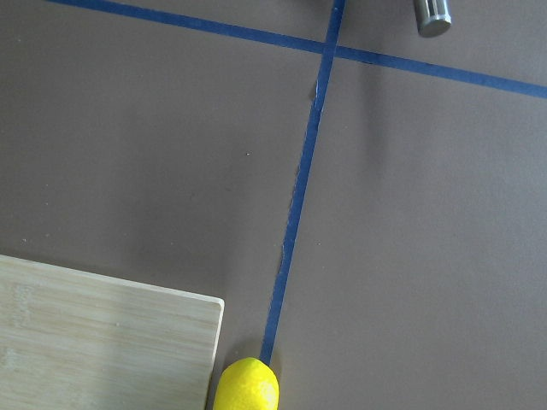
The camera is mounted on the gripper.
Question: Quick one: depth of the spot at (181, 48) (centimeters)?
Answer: ~35.5 cm

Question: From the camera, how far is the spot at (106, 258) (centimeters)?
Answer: ~35.6 cm

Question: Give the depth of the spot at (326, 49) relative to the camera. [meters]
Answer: ~0.351 m

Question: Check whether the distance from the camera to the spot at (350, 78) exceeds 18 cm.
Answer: yes

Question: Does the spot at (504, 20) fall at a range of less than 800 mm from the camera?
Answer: yes

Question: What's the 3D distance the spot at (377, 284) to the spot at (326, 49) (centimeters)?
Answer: ~21.3 cm

